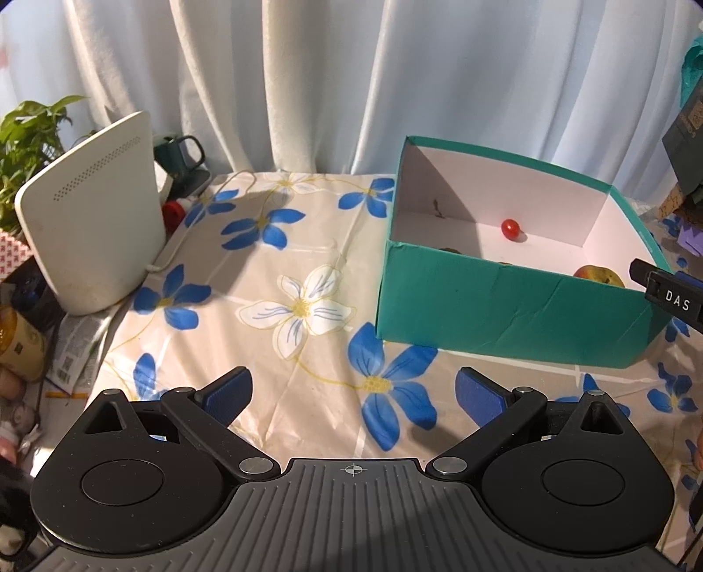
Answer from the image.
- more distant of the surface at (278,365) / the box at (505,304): surface at (278,365)
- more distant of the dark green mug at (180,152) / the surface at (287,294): dark green mug at (180,152)
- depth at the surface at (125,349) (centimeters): 27
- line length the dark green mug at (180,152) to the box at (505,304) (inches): 20
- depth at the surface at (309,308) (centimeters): 31
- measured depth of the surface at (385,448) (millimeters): 222
